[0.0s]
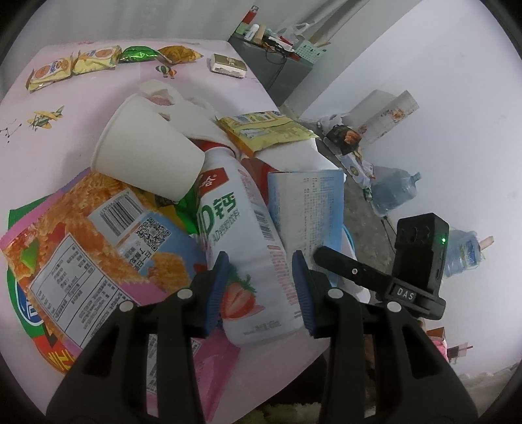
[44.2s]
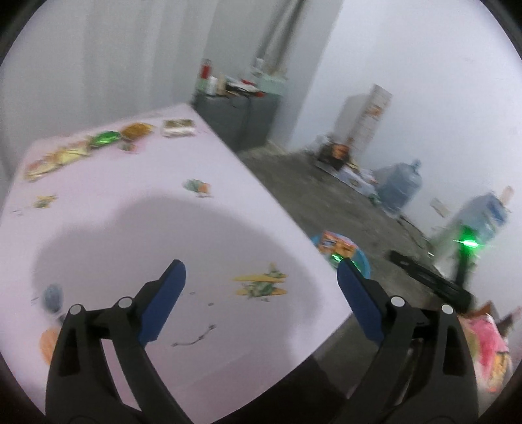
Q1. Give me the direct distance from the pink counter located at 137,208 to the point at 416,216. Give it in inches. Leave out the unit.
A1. 72.8

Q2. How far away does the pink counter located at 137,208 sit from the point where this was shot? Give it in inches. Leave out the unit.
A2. 10.6

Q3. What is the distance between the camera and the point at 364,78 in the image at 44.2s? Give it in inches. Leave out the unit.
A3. 48.9

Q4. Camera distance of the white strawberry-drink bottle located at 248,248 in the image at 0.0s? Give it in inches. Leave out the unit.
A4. 5.2

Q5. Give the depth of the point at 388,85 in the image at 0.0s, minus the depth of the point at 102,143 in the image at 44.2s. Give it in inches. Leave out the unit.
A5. 35.5

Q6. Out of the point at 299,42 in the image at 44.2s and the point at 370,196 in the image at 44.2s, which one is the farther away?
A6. point at 370,196 in the image at 44.2s

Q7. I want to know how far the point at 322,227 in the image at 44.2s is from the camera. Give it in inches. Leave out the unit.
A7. 41.5

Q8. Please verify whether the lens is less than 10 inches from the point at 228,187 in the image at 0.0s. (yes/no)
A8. yes

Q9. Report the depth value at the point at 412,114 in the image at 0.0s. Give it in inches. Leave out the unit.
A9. 43.9

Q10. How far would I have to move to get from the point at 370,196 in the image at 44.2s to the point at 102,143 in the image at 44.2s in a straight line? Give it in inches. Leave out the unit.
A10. 63.4

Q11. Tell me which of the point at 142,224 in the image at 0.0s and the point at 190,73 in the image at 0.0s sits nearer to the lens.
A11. point at 142,224 in the image at 0.0s

